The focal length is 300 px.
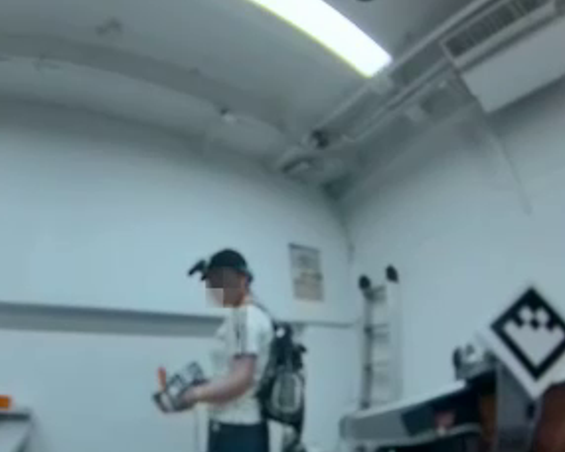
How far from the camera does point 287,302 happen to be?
103.97 inches

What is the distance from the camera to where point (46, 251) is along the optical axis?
1.50 m

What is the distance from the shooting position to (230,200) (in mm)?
2664

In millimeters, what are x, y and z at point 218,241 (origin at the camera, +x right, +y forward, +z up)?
(-510, 2399, -117)

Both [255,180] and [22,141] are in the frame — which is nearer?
[22,141]

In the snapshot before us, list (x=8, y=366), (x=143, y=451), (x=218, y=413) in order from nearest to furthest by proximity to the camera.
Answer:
(x=218, y=413)
(x=8, y=366)
(x=143, y=451)

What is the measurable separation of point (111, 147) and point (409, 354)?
3.15 metres

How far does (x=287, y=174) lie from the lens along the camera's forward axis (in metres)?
3.34

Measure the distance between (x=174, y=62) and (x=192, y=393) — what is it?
2.37 metres

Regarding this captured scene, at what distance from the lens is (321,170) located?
137.72 inches

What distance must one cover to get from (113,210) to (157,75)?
1063mm

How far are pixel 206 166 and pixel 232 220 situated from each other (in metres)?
0.53

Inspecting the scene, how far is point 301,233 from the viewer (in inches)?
122.98

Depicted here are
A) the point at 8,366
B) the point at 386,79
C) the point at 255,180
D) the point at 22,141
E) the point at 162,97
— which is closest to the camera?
the point at 8,366

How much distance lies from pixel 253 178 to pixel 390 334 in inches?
76.96

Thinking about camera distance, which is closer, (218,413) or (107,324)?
(218,413)

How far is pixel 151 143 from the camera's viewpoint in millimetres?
2370

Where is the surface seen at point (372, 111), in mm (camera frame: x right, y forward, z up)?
(823, 2843, 1046)

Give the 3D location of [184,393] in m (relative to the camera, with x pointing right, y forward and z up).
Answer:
(-0.334, 0.909, -0.596)

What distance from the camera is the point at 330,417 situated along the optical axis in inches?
100.27

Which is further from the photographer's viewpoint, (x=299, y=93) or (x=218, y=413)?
(x=299, y=93)

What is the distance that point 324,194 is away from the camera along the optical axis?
3695 millimetres

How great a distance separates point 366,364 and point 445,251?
4.297ft
